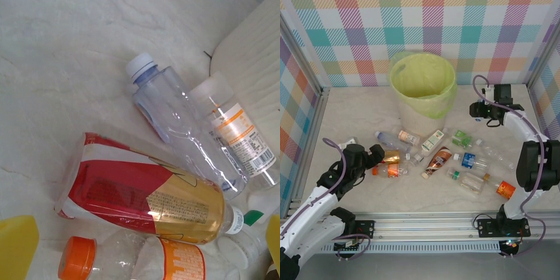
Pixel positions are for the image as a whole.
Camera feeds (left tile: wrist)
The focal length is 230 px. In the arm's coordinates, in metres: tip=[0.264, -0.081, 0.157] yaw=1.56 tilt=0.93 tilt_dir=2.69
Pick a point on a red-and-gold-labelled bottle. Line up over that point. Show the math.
Red-and-gold-labelled bottle: at (142, 201)
Where the gripper would land: (75, 226)
Offset right in the picture ≈ 0.033 m
Offset up in the picture ≈ 0.017 m
Picture right, in the arm's axes = (cos(yaw), sin(yaw)) = (cos(1.56), sin(1.56)) = (0.011, 1.000)
Picture up, in the arm's axes = (-sin(yaw), cos(yaw)) = (-1.000, 0.011)
Move = offset right × picture right + offset up × picture up = 0.033 × (0.011, 1.000) + 0.017 × (-1.000, 0.011) = (-0.017, 0.033) m
Target = tip + move = (0.264, -0.081) + (-0.017, 0.033) = (0.247, -0.048) m
Length of the move = √((-0.017)² + 0.033²) = 0.037 m
Lined up before the move (within 0.02 m)? 0.037 ≥ 0.02, so no
